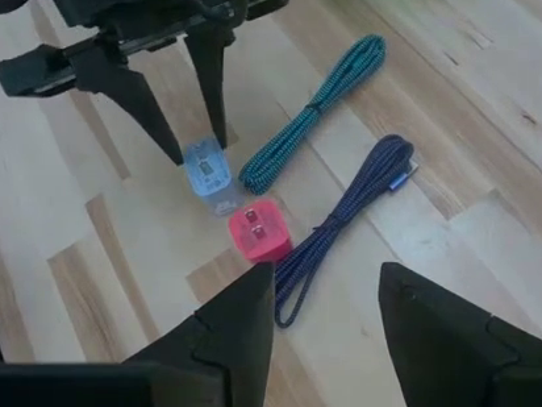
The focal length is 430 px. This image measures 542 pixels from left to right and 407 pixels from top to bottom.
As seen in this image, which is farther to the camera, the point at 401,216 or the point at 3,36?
the point at 3,36

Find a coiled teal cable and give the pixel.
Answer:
(313,115)

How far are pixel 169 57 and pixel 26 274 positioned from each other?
0.22 metres

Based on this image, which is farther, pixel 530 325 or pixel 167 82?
pixel 167 82

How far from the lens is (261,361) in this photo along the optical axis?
8.2 cm

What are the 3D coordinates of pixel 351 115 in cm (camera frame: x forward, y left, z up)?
(34.1, -6.5, 7.1)

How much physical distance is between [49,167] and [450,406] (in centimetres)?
37.8

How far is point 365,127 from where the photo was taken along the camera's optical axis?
1.098ft

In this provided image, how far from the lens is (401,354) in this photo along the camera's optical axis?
3.53 inches

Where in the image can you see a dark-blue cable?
[346,221]

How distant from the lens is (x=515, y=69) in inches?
13.06

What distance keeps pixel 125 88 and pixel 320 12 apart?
20.6 cm

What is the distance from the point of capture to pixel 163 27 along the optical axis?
25.7 cm

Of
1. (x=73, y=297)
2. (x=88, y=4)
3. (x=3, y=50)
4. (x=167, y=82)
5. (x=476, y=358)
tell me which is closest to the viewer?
(x=476, y=358)

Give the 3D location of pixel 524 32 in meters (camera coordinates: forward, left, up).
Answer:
(0.343, -0.210, 0.142)

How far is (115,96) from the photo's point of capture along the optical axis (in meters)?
0.27

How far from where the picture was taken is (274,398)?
27.3 centimetres

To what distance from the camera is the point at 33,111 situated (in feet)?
1.30

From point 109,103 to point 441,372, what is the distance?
0.38m
